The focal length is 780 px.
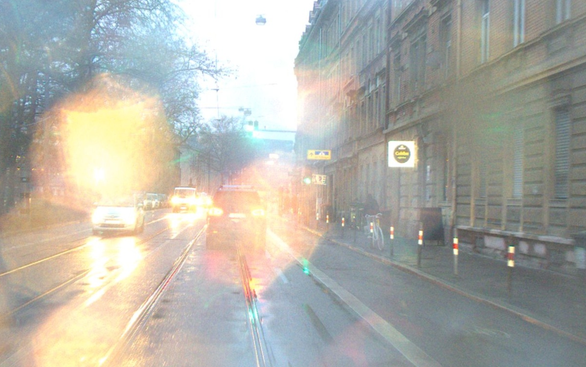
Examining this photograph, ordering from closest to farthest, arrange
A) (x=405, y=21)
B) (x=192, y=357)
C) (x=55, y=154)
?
(x=192, y=357), (x=405, y=21), (x=55, y=154)

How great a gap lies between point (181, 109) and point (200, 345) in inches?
2203

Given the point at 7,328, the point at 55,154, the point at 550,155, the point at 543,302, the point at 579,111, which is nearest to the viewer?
the point at 7,328

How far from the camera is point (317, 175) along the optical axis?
168ft

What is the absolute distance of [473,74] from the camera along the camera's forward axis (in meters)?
23.0

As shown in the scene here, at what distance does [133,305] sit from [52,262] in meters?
6.69

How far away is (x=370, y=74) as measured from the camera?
131ft

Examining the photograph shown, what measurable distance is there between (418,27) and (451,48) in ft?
14.6

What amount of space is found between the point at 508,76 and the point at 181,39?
18.9 metres

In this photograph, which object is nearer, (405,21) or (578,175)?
(578,175)

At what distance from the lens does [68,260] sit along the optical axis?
56.8ft

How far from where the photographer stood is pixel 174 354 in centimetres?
751

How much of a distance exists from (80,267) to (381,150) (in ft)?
75.1

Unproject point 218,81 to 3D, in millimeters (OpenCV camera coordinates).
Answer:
(-4179, -5478, 44130)

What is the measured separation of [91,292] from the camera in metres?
11.8

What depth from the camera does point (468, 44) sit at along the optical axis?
23.9 metres

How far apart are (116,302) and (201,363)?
4.03m

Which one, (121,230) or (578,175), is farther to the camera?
(121,230)

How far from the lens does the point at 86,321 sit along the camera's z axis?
30.1ft

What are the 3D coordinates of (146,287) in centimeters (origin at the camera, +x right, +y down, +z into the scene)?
(-242, 164, 1277)

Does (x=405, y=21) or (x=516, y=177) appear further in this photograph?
(x=405, y=21)

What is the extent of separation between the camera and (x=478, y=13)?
23.1 meters

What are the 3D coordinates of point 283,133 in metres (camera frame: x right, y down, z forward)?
(-0.56, -2.74, 45.39)
